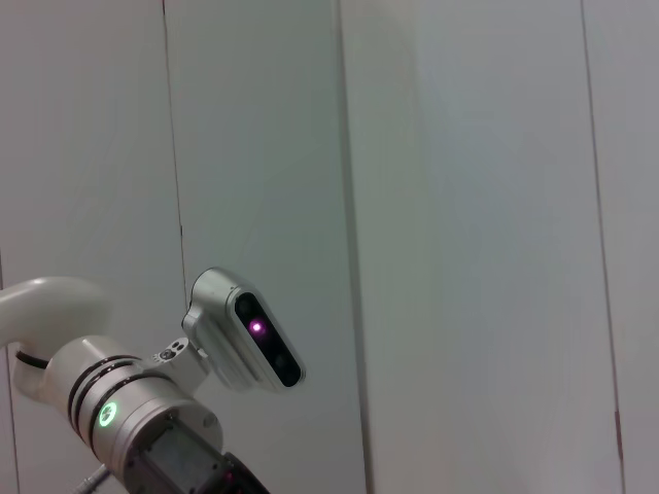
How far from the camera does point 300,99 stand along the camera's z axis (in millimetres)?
1197

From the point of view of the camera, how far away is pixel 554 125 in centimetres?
56.7

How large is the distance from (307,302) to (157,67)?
51.7cm

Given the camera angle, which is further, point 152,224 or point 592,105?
point 152,224

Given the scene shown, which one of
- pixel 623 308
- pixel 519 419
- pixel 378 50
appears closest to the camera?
pixel 623 308

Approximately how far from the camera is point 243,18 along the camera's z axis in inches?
46.11

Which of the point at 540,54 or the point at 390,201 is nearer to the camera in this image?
the point at 540,54

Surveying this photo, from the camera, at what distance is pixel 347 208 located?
3.954 feet

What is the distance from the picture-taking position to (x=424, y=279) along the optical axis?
35.27 inches

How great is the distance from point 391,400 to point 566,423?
0.492 m

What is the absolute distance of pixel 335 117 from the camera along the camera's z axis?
3.968ft

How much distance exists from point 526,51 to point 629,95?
0.476 ft

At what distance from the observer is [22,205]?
3.626 feet

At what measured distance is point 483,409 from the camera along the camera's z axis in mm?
789

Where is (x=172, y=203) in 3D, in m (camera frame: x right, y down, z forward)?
(-0.305, -0.085, 1.161)

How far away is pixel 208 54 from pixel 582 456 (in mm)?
920

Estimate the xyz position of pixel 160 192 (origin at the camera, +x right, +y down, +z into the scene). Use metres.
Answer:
(-0.326, -0.103, 1.157)

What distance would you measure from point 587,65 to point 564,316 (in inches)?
8.99

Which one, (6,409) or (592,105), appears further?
(6,409)

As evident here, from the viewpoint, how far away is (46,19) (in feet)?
3.612

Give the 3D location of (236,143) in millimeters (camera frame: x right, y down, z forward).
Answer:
(-189, -199, 1180)

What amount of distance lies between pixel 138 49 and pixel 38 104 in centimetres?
19.9

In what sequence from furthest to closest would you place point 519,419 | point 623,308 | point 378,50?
point 378,50
point 519,419
point 623,308
